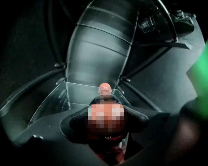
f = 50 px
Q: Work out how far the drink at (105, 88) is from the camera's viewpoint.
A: Around 10.5 centimeters
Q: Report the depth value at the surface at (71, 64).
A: Around 19.1 centimeters
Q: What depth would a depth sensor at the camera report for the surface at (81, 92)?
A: Around 25.5 centimeters
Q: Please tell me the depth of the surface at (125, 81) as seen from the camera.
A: Around 24.0 centimeters
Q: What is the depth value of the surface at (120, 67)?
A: Around 25.1 centimeters
